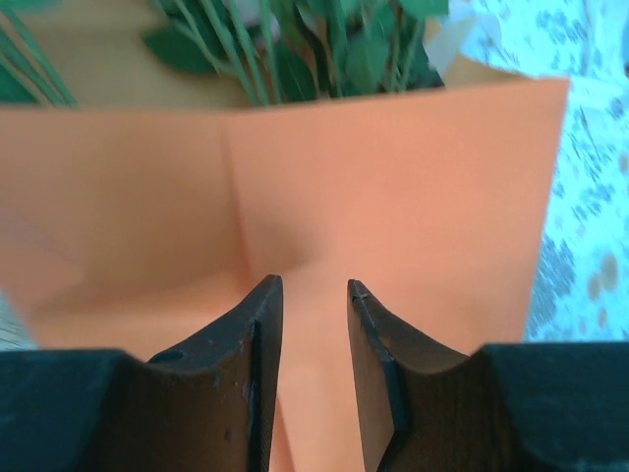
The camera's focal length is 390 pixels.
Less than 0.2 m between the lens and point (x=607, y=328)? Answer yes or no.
no

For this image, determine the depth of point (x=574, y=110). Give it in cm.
approx. 41.7 cm

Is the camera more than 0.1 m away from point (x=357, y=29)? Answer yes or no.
yes

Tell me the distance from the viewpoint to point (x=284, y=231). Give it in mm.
approx. 180 mm

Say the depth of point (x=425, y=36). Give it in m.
approx. 0.302 m

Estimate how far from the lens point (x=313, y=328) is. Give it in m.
approx. 0.194 m

